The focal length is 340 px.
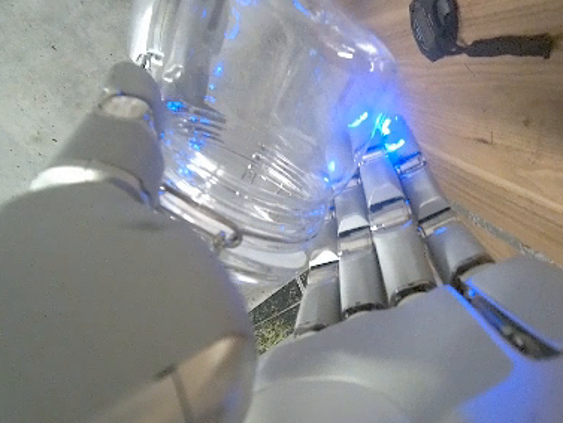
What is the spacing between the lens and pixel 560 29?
151 mm

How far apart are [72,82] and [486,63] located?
2.871ft

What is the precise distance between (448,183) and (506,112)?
115 millimetres

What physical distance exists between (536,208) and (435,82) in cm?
13.0

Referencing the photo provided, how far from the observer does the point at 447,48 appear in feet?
0.792

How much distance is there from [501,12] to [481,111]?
0.212 feet

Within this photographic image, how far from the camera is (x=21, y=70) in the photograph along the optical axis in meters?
0.824

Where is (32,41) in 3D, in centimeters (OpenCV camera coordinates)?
(-48.3, -31.1, 80.5)

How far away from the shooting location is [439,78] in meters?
0.267

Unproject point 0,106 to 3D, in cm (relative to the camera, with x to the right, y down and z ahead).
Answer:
(-56.7, -19.7, 84.5)

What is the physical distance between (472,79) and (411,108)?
0.350 feet

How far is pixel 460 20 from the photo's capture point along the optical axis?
0.220m

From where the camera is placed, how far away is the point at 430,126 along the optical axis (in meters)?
0.308

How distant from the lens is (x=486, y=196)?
262 mm

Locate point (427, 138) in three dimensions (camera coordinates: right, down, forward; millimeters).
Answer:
(150, -69, 322)

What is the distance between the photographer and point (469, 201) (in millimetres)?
287

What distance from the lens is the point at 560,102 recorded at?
0.538ft
